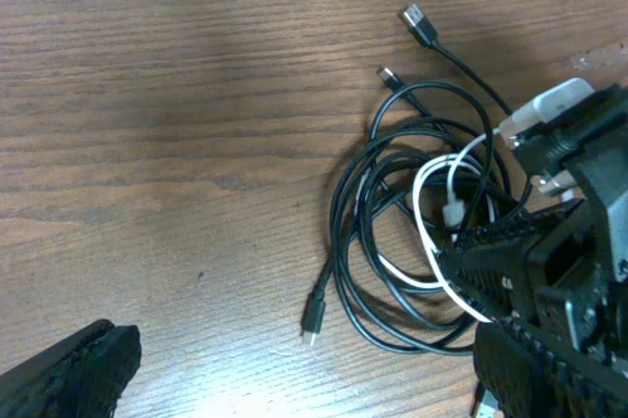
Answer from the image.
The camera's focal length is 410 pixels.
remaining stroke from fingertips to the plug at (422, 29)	26 centimeters
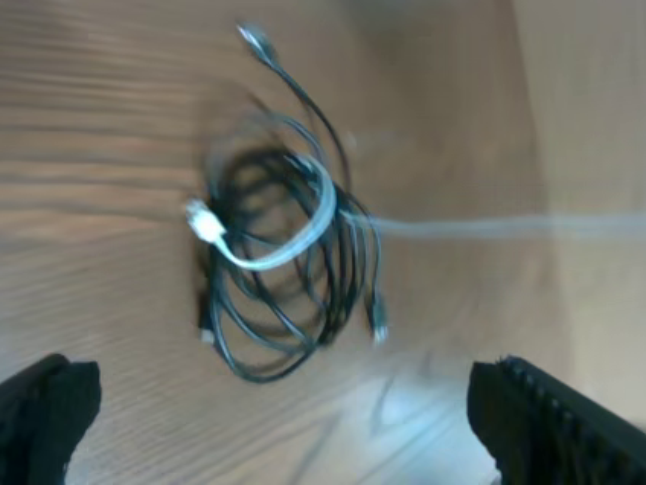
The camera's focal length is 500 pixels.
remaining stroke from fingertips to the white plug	22 centimeters
